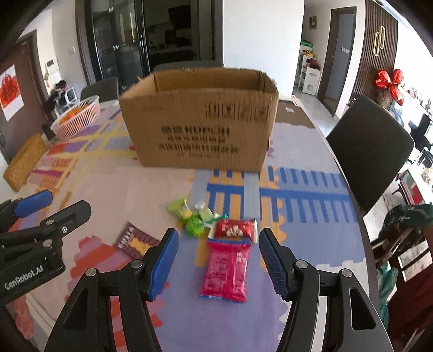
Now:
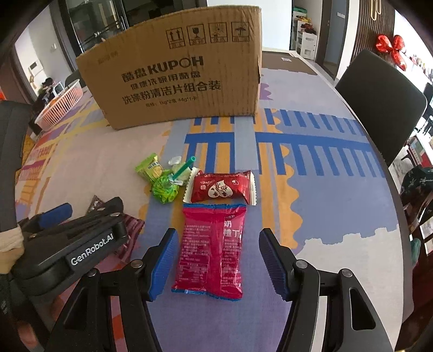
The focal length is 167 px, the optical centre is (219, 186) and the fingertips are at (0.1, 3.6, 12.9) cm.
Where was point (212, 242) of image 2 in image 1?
[229, 265]
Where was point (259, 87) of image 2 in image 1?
[266, 154]
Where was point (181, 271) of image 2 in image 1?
[207, 283]
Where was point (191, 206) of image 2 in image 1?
[214, 241]
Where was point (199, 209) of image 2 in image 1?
[219, 243]
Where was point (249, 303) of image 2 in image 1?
[251, 306]
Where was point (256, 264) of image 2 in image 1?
[256, 279]
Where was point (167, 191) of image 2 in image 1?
[198, 229]
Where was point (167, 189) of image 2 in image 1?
[198, 228]
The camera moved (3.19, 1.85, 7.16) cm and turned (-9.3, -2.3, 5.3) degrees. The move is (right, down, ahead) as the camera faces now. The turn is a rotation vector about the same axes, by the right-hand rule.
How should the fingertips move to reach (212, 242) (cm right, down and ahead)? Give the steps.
Same point in image 1: (229, 265)
Lens distortion: small
Corrected for the turn = (229, 265) rotated by (9.3, 2.3, -5.3) degrees = (241, 233)
Disparity in x = 241 - 212 = 29 px
Pixels from centre = 241 - 219 = 22 px
Depth = (focal length * move right - pixels from centre * move ahead) / disparity = (167 * 3.19 - 22 * 7.16) / 29 = (532.73 - 157.52) / 29 = 375.21 / 29 = 12.9 cm
Right of the camera ~ -0.5 cm
Down from the camera ~ 4.5 cm
From the fingertips = (right, down, depth) - fingertips = (-0.5, 4.5, 12.9) - (0.1, 3.6, 12.9) = (-0.6, 0.9, 0.0) cm
Between the fingers? yes
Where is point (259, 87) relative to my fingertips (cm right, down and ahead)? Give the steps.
Same point in image 1: (266, 154)
Lens distortion: too large to triangulate
Depth ~ 17.0 cm
Right of the camera ~ 4.8 cm
Down from the camera ~ -11.8 cm
From the fingertips = (right, down, depth) - fingertips = (4.8, -11.8, 17.0) - (0.1, 3.6, 12.9) = (4.7, -15.4, 4.1) cm
Between the fingers? no
